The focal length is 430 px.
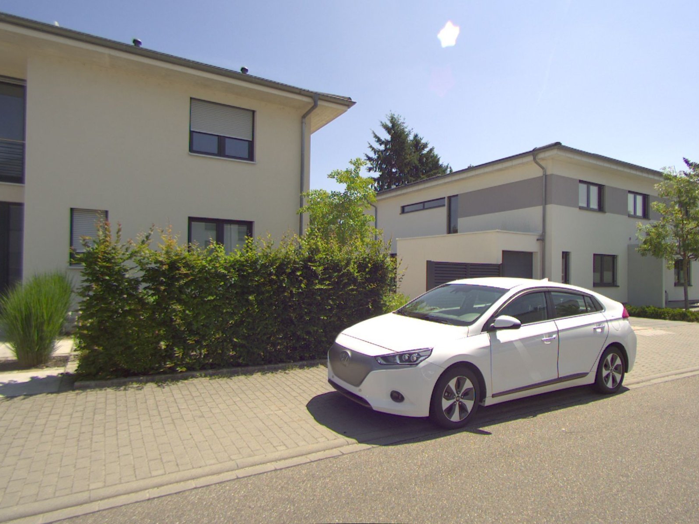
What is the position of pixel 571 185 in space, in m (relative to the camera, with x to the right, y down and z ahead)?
(9.61, -3.19, 18.35)

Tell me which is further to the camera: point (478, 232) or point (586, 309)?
point (478, 232)

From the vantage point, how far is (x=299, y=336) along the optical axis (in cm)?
720

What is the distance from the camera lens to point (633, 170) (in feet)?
64.9

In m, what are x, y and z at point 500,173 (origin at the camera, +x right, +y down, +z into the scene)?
(7.02, -3.97, 19.85)

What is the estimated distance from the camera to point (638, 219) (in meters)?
21.3

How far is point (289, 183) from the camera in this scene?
473 inches

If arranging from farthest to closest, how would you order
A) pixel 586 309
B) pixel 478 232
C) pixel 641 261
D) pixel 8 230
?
pixel 641 261
pixel 478 232
pixel 8 230
pixel 586 309

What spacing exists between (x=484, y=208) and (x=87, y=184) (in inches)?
647

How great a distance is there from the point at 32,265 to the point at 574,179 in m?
19.2

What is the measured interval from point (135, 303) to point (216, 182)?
5.54 meters

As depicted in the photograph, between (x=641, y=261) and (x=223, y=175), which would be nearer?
(x=223, y=175)

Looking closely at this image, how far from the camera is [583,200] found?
1919 cm

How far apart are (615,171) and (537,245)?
6.14 meters

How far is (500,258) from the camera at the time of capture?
1720cm

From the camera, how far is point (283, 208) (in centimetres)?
1189

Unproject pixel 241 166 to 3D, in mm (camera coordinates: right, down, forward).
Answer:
(-2810, -2407, 11345)

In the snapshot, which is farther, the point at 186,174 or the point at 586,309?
the point at 186,174

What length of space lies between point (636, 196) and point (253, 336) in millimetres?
22791

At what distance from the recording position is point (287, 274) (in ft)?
23.1

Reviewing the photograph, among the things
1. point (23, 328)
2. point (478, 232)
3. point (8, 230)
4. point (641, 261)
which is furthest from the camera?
point (641, 261)

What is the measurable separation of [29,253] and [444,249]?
1441 centimetres

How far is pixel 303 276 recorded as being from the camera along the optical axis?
7.28m
